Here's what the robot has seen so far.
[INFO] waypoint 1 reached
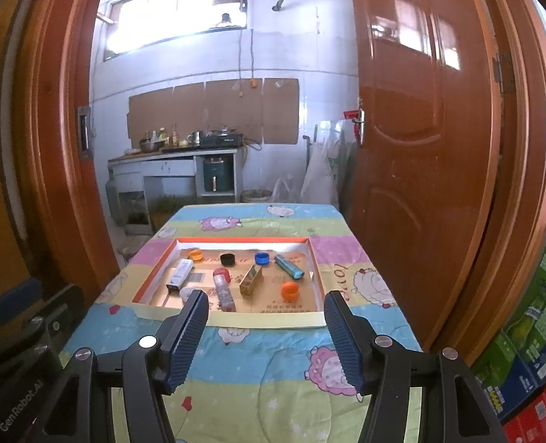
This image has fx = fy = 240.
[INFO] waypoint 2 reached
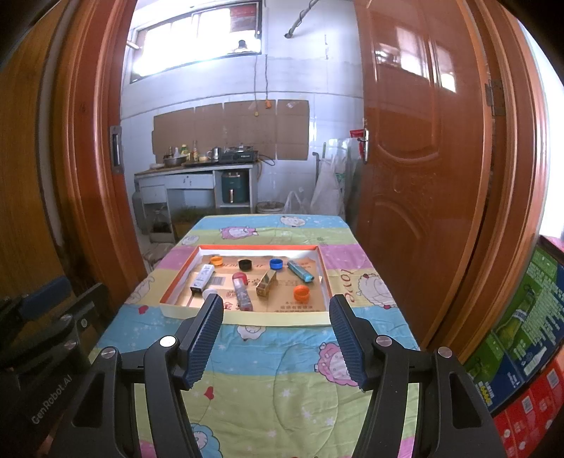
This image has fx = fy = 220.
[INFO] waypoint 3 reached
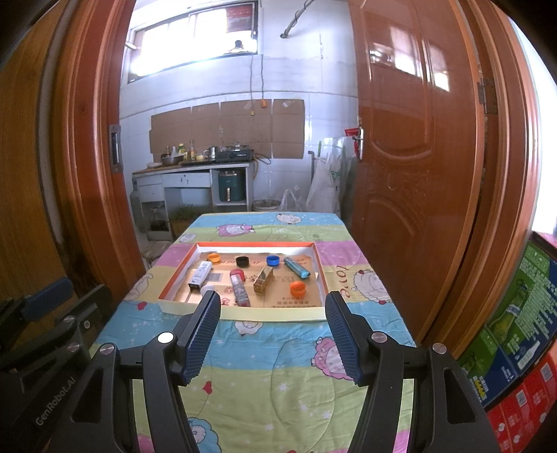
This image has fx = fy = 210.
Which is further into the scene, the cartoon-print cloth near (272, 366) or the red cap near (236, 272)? red cap
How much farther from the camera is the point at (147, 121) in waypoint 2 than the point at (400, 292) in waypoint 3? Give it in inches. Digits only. 49.9
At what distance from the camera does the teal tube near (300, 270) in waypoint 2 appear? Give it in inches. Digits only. 17.5
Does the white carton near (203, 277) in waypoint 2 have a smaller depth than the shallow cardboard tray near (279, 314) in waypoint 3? No
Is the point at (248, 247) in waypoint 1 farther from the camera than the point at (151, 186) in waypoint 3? No
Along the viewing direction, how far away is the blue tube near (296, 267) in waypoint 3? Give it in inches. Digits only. 17.5
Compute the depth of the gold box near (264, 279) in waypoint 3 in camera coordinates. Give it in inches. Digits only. 16.1
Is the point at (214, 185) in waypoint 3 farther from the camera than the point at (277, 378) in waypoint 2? Yes
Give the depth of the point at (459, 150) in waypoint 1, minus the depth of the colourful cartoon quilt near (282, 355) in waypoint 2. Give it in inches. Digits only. 6.1
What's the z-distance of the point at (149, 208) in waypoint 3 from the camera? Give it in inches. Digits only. 77.9
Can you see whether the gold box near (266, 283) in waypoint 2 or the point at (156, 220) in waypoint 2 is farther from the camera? point at (156, 220) in waypoint 2
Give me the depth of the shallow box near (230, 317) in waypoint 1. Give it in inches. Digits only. 12.0
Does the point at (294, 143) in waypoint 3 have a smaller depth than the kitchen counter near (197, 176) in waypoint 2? No
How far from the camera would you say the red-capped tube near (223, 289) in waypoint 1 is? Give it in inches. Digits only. 14.2
